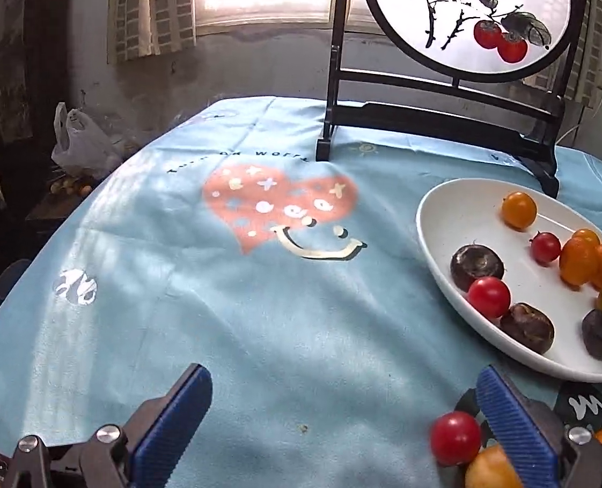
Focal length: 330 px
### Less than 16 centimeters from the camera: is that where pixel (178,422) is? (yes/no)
yes

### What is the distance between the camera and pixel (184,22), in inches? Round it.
approximately 33 inches

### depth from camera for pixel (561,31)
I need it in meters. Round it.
approximately 0.27 meters

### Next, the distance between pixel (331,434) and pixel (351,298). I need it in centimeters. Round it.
approximately 10 centimeters

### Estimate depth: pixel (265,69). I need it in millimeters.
approximately 998 millimeters

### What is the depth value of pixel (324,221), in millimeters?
approximately 304 millimeters

